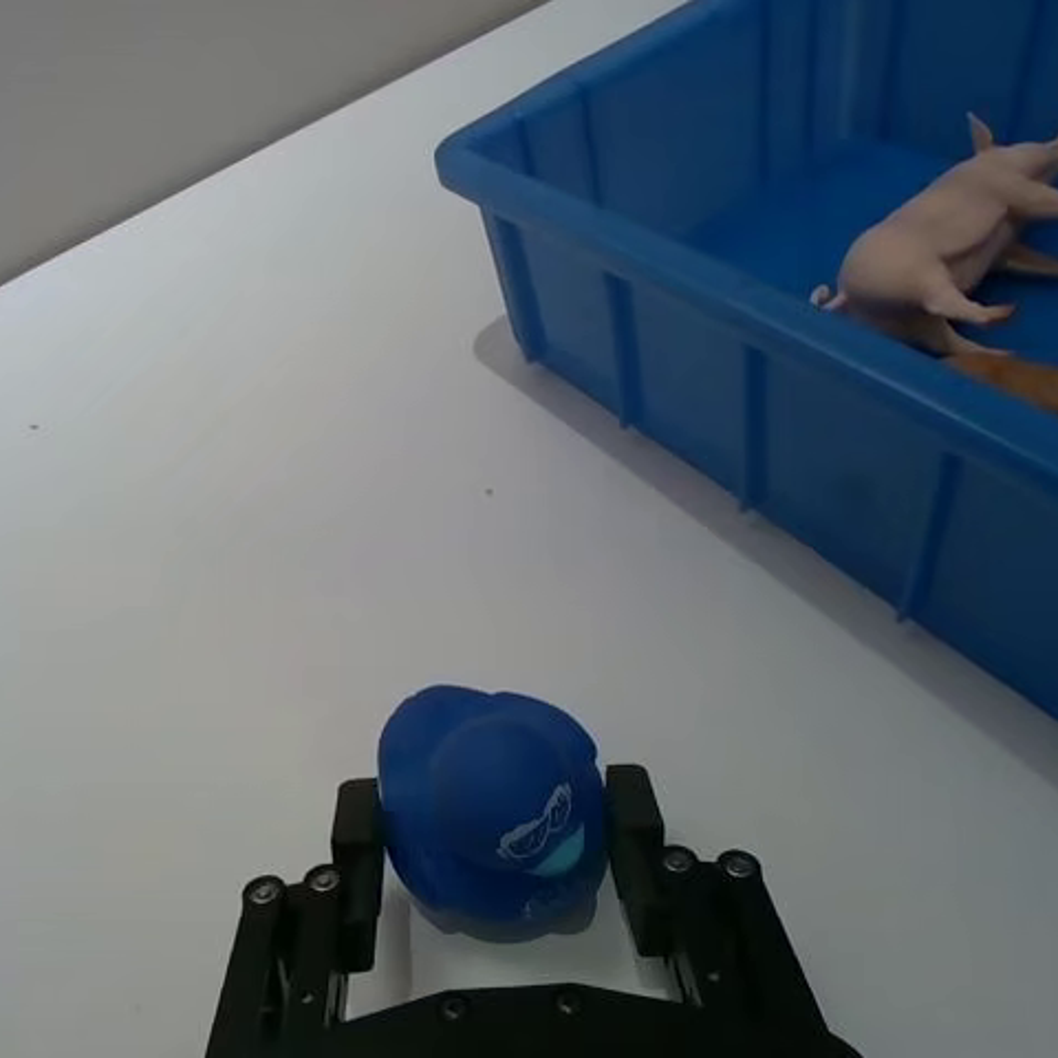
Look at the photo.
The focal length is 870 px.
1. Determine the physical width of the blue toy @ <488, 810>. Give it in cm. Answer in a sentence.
The width across the blue toy @ <488, 810> works out to 4.2 cm.
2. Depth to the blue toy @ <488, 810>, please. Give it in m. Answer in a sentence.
Measured from the camera, the blue toy @ <488, 810> is 0.140 m away.
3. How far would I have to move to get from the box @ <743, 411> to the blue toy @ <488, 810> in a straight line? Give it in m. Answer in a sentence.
A string stretched from the box @ <743, 411> to the blue toy @ <488, 810> would measure 0.104 m.
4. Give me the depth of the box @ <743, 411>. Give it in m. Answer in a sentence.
From the lens, the box @ <743, 411> is about 0.190 m away.
